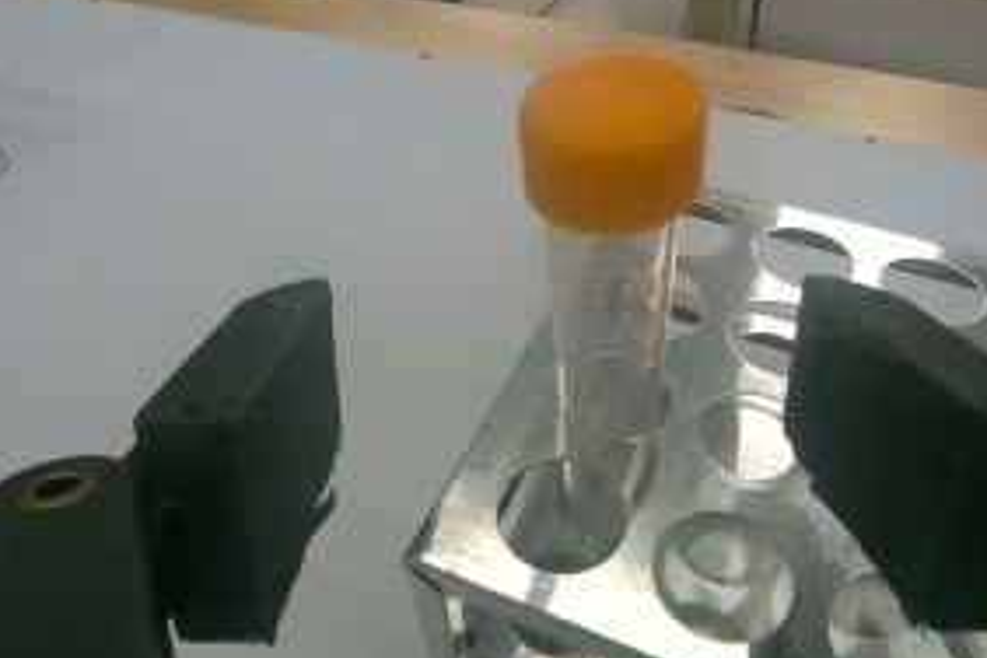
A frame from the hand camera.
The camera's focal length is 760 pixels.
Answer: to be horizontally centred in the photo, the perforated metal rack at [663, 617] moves left.
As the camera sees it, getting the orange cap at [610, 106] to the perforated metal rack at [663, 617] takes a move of 0.9 centimetres to the right, 6.2 centimetres down and 1.7 centimetres forward.
